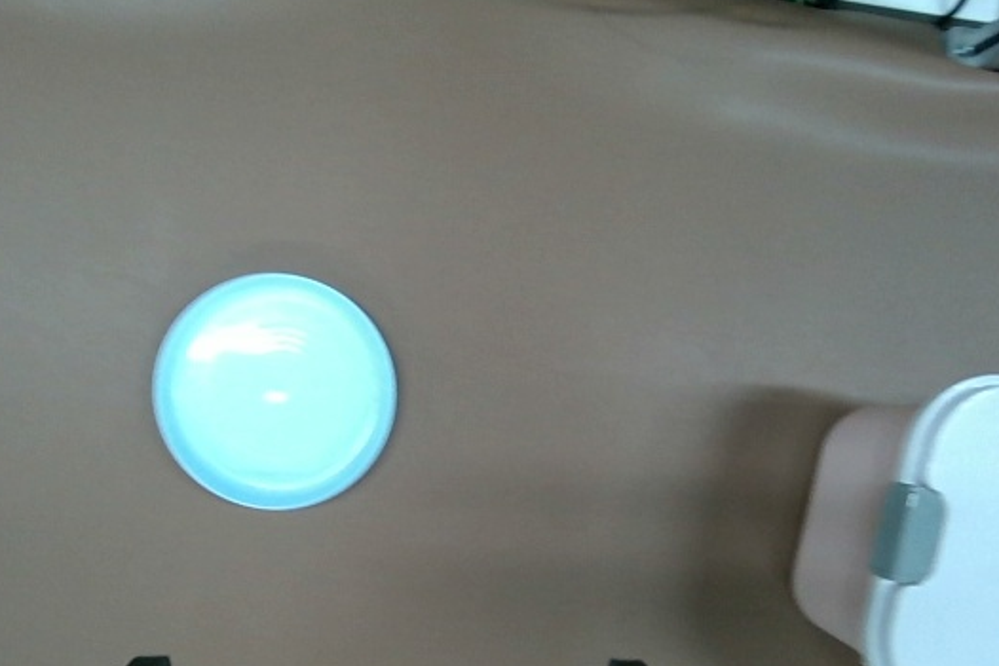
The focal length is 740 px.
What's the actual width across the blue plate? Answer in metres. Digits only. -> 0.188
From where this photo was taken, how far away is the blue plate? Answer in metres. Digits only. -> 0.587
